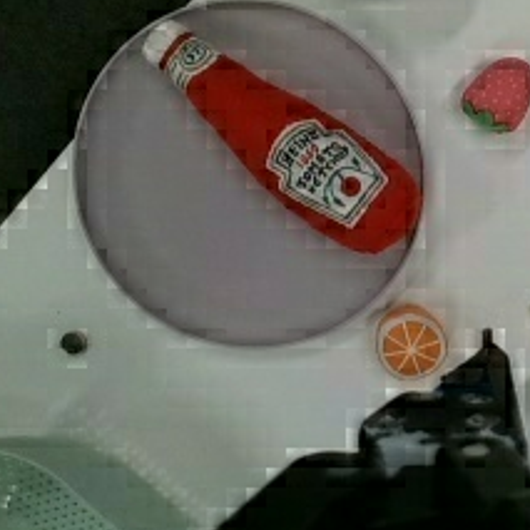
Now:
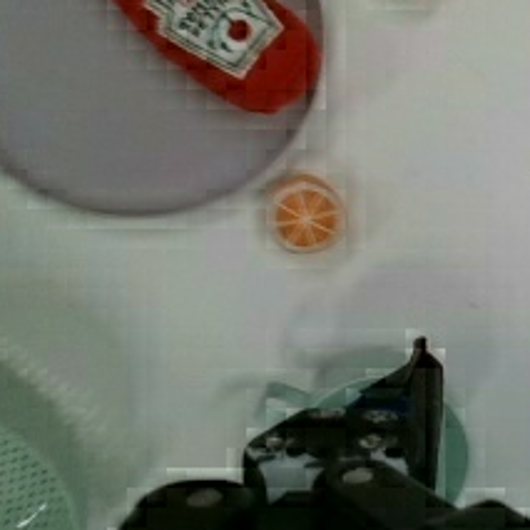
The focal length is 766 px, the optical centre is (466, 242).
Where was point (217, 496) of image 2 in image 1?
on the gripper
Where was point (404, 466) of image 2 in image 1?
on the gripper
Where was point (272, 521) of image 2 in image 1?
on the gripper
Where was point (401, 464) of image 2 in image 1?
on the gripper
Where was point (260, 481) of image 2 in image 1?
on the gripper
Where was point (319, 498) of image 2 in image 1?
on the gripper
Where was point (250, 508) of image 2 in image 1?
on the gripper
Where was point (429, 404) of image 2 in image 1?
on the gripper
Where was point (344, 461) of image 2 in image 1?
on the gripper
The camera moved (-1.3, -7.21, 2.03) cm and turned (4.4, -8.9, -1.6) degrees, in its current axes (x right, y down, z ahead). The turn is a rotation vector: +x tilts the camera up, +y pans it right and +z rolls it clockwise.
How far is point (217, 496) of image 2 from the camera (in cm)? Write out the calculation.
Same point in image 1: it moves with the camera, so can't triangulate
Estimated depth ≈ 9.7 cm
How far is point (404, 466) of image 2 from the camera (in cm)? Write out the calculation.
Same point in image 1: it moves with the camera, so can't triangulate
Estimated depth ≈ 10.9 cm
